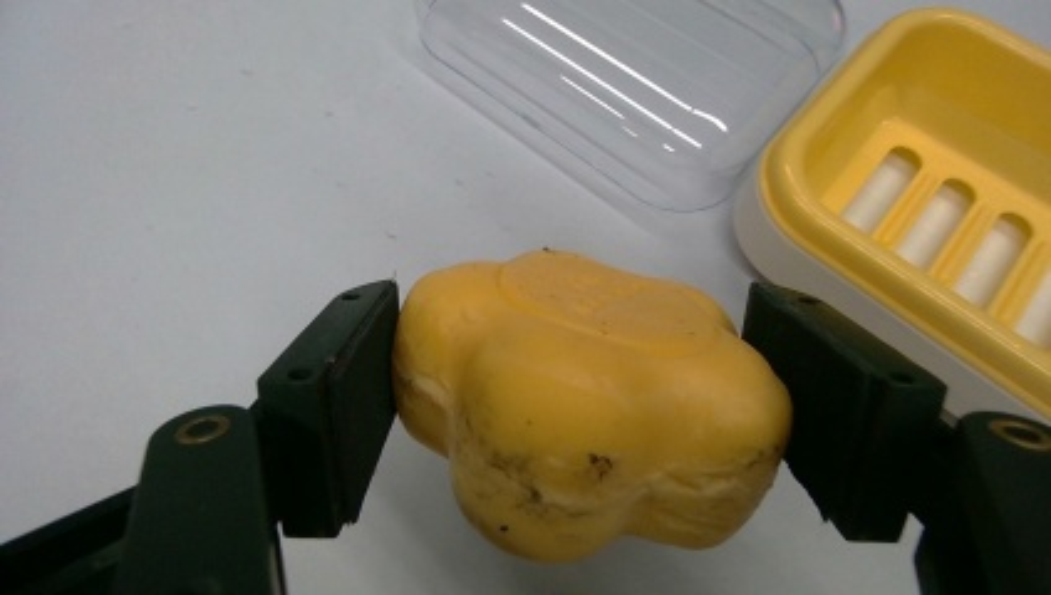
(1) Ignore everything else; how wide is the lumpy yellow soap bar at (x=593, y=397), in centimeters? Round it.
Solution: Around 6 cm across.
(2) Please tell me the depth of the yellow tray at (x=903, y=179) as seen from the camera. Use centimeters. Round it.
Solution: Estimated at 16 cm.
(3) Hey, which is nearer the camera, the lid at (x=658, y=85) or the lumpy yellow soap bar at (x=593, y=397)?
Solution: Closer: the lumpy yellow soap bar
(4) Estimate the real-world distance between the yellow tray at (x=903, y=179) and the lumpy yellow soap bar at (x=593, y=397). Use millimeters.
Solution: Somewhere around 152 mm.
